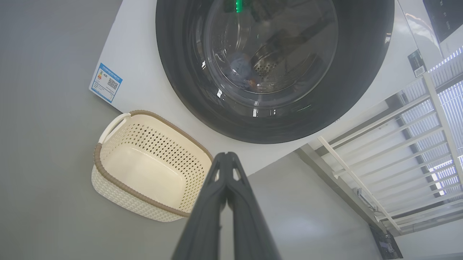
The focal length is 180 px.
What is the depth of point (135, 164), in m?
0.50
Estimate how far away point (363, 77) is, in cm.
35.8
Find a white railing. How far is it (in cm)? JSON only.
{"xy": [379, 151], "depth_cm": 139.4}
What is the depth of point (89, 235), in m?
0.34
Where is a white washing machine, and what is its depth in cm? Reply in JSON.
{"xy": [137, 61], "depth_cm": 43.2}
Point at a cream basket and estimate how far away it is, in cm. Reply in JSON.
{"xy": [119, 196], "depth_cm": 35.3}
